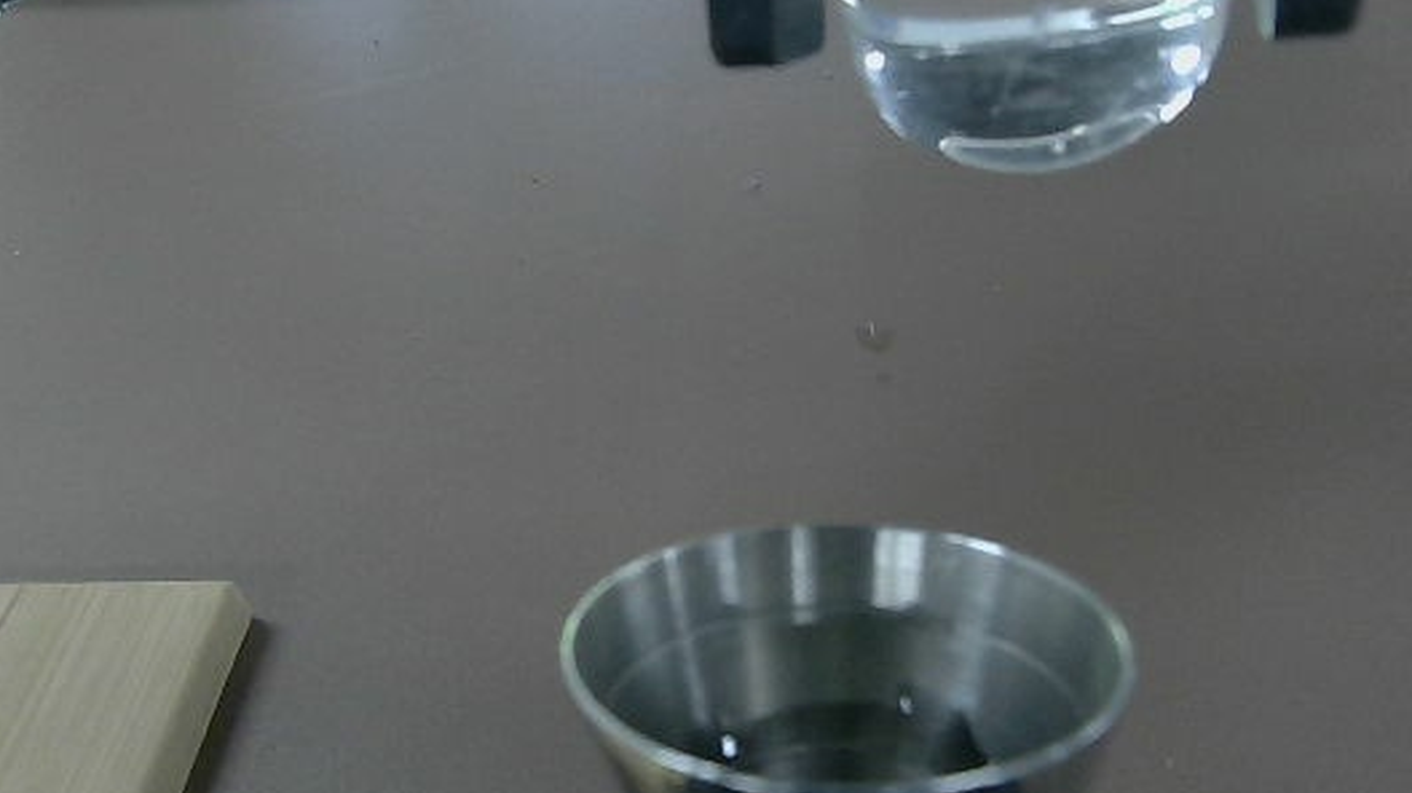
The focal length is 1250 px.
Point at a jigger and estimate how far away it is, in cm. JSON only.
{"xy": [853, 722], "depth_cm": 12.4}
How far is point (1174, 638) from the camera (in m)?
0.330
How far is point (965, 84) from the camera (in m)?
0.123
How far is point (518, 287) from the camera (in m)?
0.470
